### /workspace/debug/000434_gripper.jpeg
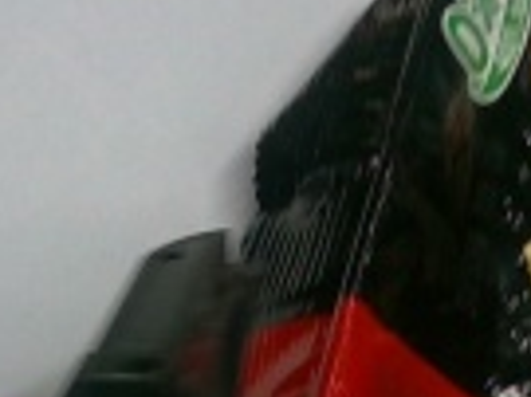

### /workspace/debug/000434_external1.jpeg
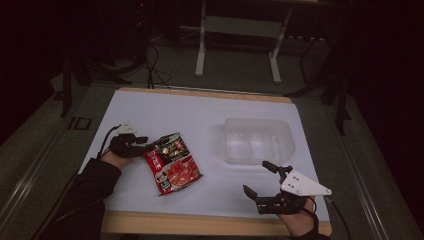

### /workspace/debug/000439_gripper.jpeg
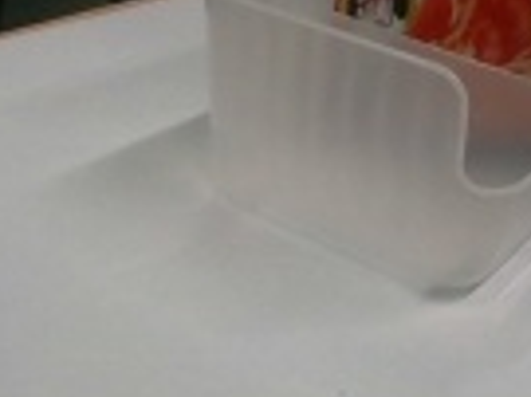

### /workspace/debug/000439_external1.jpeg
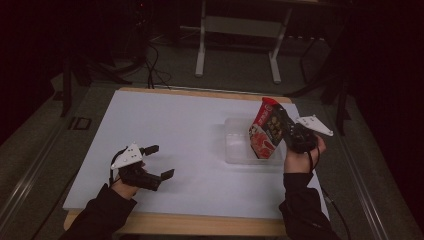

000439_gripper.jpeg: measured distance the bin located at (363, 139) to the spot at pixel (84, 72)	0.229 m
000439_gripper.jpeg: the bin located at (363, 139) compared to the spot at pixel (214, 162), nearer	the bin located at (363, 139)
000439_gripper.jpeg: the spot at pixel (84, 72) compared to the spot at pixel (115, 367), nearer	the spot at pixel (115, 367)
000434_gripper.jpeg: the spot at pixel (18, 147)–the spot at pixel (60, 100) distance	0.015 m
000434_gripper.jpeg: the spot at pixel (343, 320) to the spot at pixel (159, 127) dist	0.076 m
